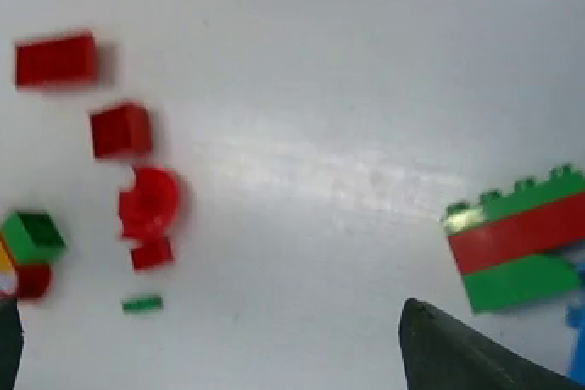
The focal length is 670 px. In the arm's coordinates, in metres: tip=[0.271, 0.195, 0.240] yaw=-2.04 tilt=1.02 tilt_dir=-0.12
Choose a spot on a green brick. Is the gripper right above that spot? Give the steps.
Green brick: at (31, 236)
Where the gripper would land: (432, 292)
Gap right in the image ≈ -0.247 m
Gap up in the image ≈ 0.032 m
Image right, in the arm's axes = (cos(yaw), sin(yaw)) = (cos(-2.04), sin(-2.04)) = (-0.452, -0.892)
Image up, in the arm's axes = (-sin(yaw), cos(yaw)) = (0.892, -0.452)
Move = gap right * image right + gap up * image up = -0.247 * (-0.452, -0.892) + 0.032 * (0.892, -0.452) = (0.140, 0.206) m
Target = tip + move = (0.271, 0.195) + (0.140, 0.206) = (0.411, 0.401) m
Length of the move = sqrt(0.140^2 + 0.206^2) = 0.249 m
Lined up (within 0.02 m)? 0.249 >= 0.02, so no
